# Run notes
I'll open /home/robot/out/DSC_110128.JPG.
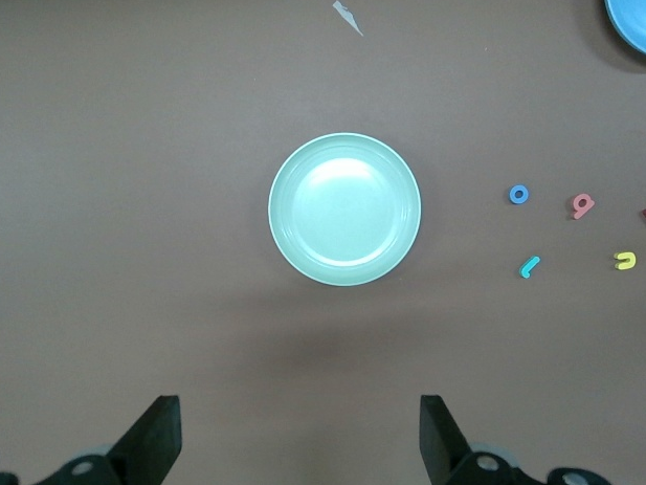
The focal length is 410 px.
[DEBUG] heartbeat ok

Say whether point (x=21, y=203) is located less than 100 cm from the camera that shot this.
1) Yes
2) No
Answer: 1
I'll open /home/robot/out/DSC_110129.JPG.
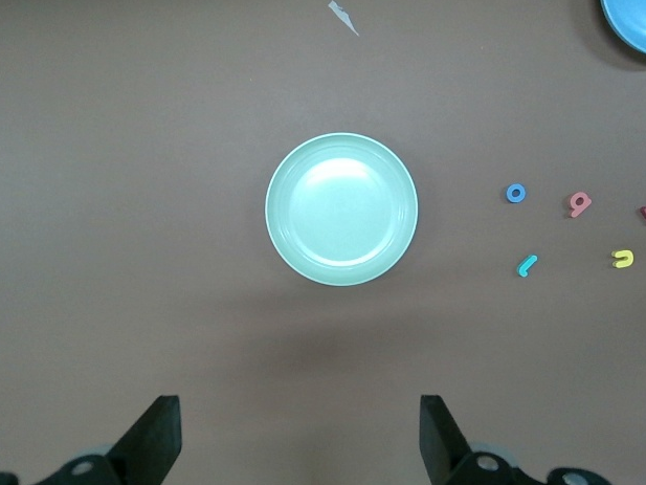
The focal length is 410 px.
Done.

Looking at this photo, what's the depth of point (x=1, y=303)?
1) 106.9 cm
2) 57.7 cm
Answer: 2
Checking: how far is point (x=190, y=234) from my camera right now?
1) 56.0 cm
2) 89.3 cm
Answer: 1
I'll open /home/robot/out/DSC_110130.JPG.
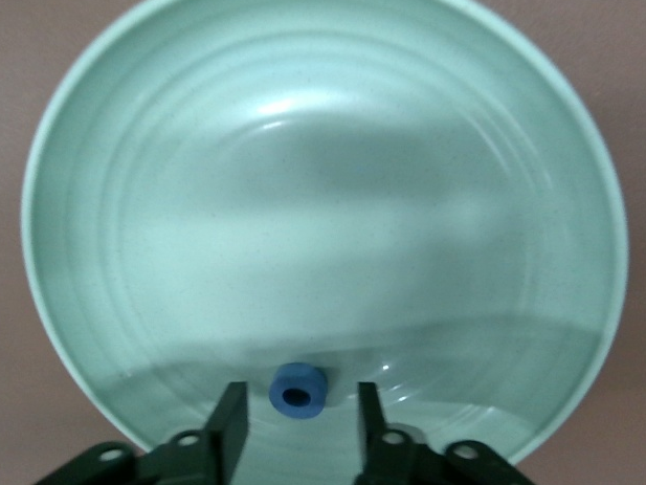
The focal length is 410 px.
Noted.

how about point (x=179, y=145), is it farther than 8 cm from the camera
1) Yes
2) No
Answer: 1
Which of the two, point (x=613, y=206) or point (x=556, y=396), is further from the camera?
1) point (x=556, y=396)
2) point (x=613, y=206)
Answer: 1
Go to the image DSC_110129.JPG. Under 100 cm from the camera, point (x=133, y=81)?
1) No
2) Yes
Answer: 2
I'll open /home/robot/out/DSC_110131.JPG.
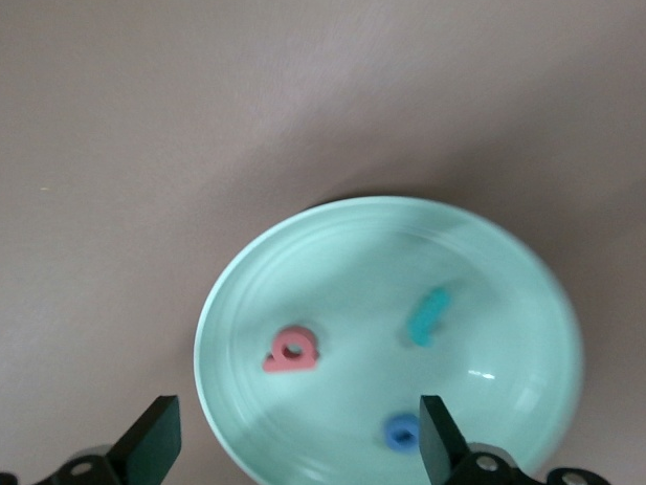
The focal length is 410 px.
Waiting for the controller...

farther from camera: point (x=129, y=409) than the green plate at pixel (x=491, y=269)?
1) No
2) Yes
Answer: 2
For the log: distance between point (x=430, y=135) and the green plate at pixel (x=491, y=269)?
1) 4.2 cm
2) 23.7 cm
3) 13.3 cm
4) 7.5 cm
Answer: 4
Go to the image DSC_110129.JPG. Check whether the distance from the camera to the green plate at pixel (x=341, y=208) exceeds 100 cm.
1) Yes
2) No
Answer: 2
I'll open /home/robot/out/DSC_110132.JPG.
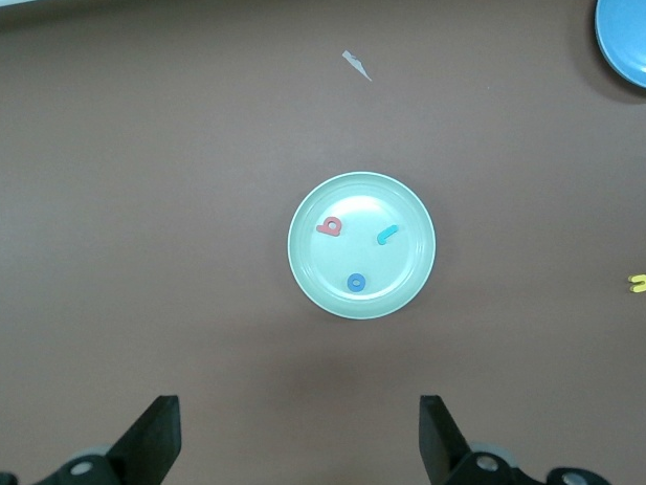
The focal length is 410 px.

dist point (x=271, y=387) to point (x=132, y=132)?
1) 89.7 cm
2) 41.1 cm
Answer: 2
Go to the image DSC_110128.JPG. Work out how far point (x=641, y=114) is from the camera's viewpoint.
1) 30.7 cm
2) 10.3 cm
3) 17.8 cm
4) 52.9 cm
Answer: 4
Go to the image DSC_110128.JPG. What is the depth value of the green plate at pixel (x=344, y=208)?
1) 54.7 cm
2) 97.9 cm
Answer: 1
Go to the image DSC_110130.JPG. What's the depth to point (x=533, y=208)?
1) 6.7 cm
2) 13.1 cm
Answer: 2
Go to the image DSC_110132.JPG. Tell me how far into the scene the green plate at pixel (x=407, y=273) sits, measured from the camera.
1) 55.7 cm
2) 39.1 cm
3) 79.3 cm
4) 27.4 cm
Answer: 1
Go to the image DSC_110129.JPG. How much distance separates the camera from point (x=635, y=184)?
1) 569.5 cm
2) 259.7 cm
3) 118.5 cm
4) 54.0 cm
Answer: 4
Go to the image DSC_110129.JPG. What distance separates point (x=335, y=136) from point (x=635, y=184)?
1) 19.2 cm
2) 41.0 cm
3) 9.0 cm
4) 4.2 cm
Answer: 2
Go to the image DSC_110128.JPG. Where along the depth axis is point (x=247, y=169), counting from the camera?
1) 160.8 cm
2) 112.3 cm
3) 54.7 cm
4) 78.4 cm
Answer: 3
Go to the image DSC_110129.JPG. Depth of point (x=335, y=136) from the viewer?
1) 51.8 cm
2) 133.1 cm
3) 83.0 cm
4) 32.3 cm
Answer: 1
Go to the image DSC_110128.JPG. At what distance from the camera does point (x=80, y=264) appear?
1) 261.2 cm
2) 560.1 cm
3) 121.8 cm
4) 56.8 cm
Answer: 4
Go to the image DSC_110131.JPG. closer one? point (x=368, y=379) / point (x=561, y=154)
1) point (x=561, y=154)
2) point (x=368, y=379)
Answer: 1
